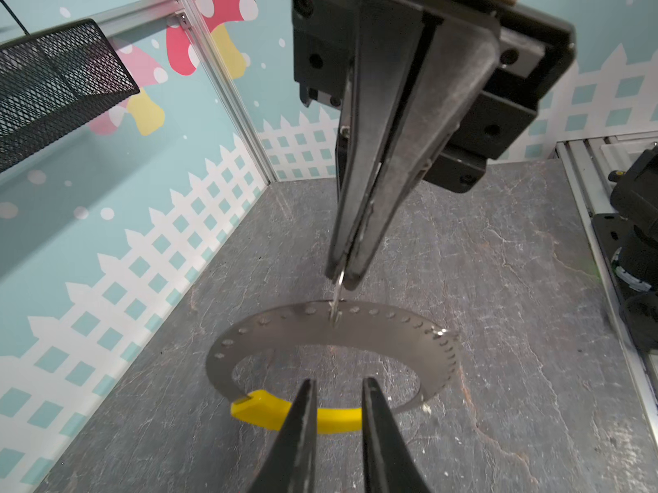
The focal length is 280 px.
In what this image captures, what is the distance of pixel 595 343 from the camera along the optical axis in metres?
0.30

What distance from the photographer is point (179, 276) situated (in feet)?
2.10

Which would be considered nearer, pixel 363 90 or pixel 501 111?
pixel 363 90

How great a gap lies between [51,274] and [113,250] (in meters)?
0.09

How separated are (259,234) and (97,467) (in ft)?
1.45

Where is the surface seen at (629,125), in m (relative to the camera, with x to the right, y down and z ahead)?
(0.553, -0.209, 0.483)

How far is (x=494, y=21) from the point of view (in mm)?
85

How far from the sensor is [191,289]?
0.61 m

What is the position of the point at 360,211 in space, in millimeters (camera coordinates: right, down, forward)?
(9, -10, 81)

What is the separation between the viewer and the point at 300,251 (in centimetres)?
57.6

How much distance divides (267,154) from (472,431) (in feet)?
2.54

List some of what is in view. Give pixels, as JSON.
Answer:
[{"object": "keyring", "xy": [364, 331]}, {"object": "yellow segment", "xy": [339, 420]}]

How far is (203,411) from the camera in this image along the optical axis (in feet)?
1.34

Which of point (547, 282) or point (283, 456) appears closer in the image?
point (283, 456)

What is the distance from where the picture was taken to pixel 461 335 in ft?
1.17

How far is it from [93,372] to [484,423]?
620 millimetres

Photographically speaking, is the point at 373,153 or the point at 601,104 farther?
the point at 601,104

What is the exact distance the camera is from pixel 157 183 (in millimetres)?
589
